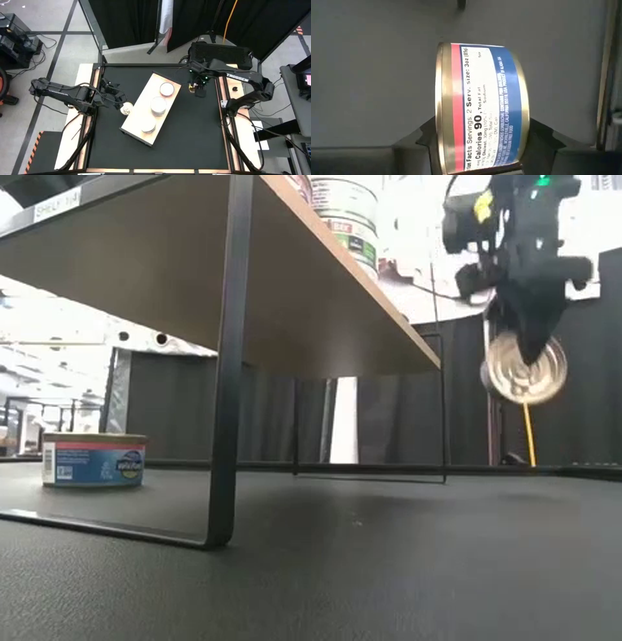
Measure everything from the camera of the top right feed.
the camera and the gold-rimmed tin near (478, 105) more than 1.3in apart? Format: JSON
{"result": true}
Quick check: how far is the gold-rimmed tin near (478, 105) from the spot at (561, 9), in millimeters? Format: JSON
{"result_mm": 236}
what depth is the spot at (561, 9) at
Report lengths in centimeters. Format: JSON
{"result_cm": 22.5}
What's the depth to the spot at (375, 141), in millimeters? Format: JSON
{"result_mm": 263}
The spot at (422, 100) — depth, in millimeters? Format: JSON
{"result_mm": 248}
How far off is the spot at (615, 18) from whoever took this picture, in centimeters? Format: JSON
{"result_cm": 23.2}
